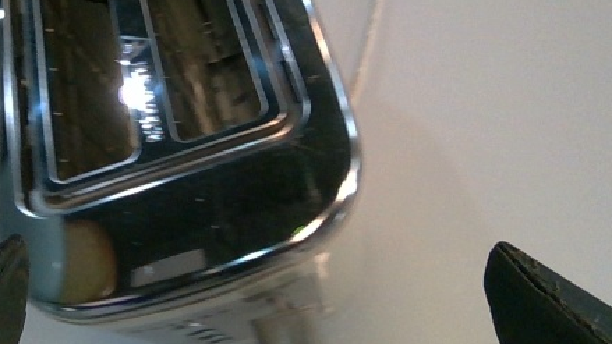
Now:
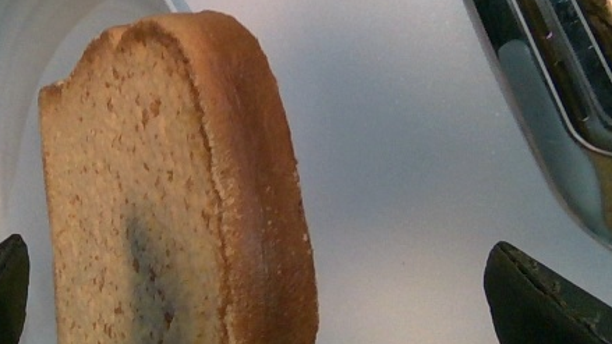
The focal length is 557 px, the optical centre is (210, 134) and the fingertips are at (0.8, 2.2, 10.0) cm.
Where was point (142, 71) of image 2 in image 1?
out of view
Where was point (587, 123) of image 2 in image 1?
[32, 194]
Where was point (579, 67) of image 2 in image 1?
[38, 153]
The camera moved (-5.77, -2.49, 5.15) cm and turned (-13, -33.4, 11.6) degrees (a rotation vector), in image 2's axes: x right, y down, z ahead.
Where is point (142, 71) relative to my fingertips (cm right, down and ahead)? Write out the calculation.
Same point in image 1: out of view, so can't triangulate
Estimated depth ≈ 12.8 cm
Right of the camera = (x − centre x) × depth ÷ focal length = (142 − 210) × 12.8 ÷ 557 = -1.6 cm
Down from the camera = (y − centre y) × depth ÷ focal length = (71 − 134) × 12.8 ÷ 557 = -1.4 cm
Offset = (right, down, depth) − fingertips = (-1.6, -1.4, 12.8) − (0.8, 2.2, 10.0) = (-2.4, -3.6, 2.8) cm
If I closed now, would that point be between the fingertips? no
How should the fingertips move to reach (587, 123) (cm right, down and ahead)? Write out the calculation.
Same point in image 1: (32, 194)
Lens distortion: small
With the camera's turn undone = (32, 194) rotated by (13, 33.4, -11.6) degrees = (368, 65)
Parallax in x = 368 − 587 = -219 px
Pixels from centre = 368 − 210 = 158 px
Depth = (focal length × move right − pixels from centre × move ahead) ÷ parallax = (557 × (-5.77) − 158 × 5.15) ÷ (-219) = (-3213.89 − 813.7) ÷ (-219) = -4027.59 ÷ (-219) = 18.4 cm
Right of the camera ≈ 12.6 cm
Down from the camera ≈ -0.4 cm
Offset = (right, down, depth) − fingertips = (12.6, -0.4, 18.4) − (0.8, 2.2, 10.0) = (11.8, -2.6, 8.4) cm
If I closed now, would that point be between the fingertips? no
